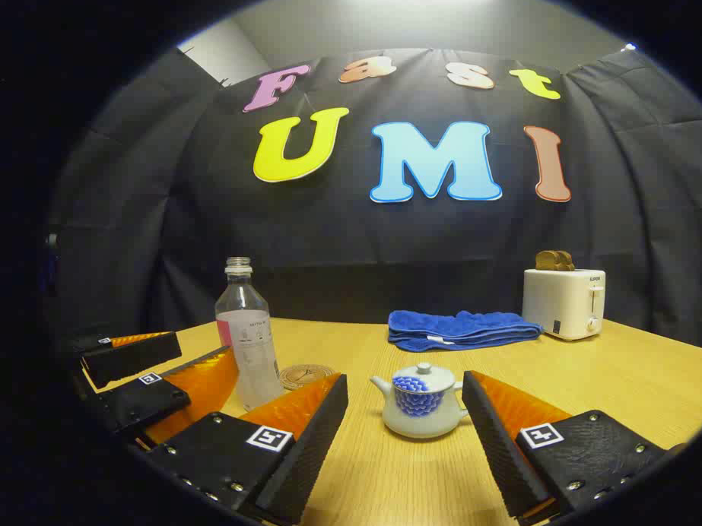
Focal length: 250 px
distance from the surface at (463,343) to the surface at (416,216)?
15.5 in.
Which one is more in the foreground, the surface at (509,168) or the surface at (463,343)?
The surface at (463,343).
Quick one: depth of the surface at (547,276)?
17.0 in.
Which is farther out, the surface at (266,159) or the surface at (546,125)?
The surface at (266,159).
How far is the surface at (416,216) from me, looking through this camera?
25.0 in.
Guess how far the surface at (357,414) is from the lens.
10.5 in.
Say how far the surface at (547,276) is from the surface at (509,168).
14.4 in.
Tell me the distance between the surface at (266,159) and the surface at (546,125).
37.1 in.
